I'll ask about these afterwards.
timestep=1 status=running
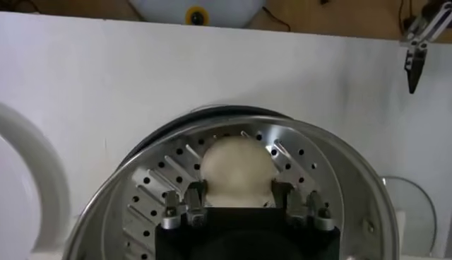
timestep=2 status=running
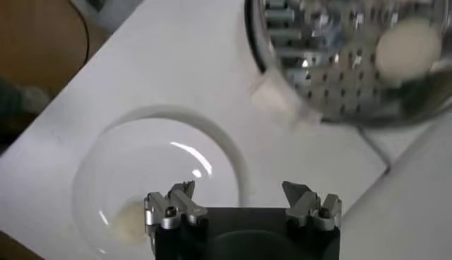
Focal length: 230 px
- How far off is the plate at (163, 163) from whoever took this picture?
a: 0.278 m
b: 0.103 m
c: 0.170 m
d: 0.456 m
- d
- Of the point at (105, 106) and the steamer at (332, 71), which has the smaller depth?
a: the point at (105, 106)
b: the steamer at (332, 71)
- b
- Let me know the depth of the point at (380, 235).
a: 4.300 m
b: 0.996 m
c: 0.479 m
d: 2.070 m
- c
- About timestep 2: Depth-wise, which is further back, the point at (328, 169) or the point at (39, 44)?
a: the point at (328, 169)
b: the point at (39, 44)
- b
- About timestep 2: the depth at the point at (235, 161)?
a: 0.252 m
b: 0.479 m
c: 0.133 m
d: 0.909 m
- b
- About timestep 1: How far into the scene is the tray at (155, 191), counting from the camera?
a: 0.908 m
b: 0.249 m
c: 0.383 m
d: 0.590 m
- b
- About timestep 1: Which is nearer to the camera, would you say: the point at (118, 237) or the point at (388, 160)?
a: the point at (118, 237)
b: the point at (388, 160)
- a
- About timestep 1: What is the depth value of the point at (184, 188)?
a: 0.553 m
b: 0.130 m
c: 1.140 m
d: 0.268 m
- d
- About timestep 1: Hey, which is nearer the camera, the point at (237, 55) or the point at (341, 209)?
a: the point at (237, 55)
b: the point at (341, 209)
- b
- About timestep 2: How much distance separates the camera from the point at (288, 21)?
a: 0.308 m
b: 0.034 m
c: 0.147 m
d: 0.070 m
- a
